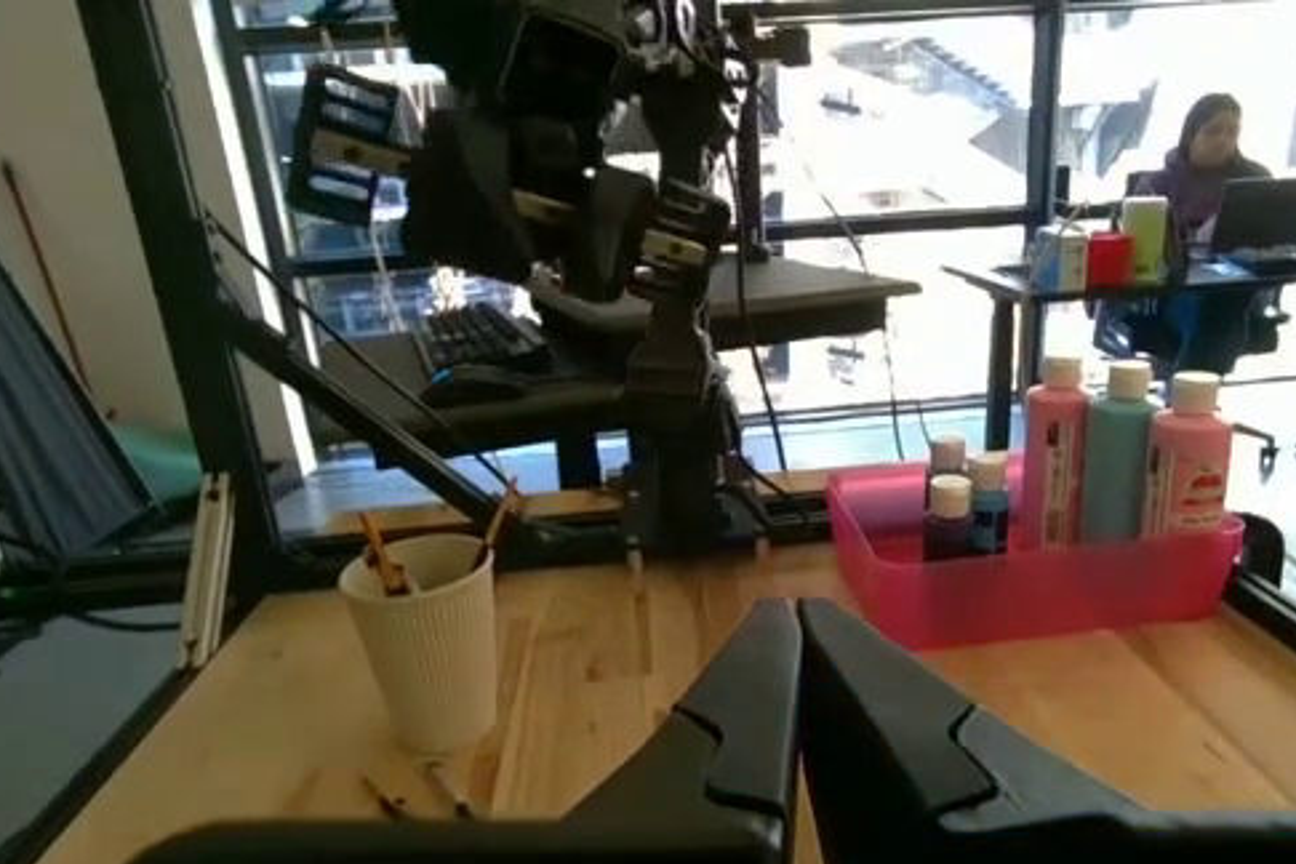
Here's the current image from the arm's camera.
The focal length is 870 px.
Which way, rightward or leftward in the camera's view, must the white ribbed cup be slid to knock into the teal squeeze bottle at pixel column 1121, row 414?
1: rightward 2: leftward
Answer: 1
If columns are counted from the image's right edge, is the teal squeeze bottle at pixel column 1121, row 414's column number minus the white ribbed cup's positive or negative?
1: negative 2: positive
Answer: 1
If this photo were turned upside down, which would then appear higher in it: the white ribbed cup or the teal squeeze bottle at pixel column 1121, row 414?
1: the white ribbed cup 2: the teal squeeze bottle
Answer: 1
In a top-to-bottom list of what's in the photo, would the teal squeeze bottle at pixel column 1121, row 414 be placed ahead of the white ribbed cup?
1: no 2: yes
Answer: 2
